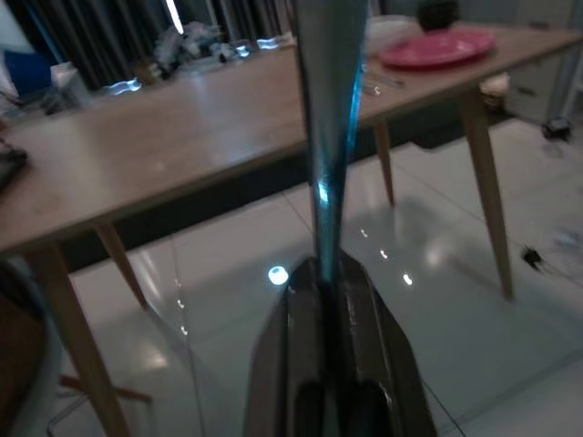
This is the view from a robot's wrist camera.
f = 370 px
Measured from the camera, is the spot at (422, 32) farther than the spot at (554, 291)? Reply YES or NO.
NO.
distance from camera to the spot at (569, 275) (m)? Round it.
0.98m or so.
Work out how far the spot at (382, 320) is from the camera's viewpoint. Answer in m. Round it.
The spot at (382, 320) sits about 0.07m away.
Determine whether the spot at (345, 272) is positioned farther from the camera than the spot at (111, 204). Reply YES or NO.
NO.
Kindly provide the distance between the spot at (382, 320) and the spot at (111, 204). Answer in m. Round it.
About 0.46m apart.
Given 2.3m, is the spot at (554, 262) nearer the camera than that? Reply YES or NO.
YES.
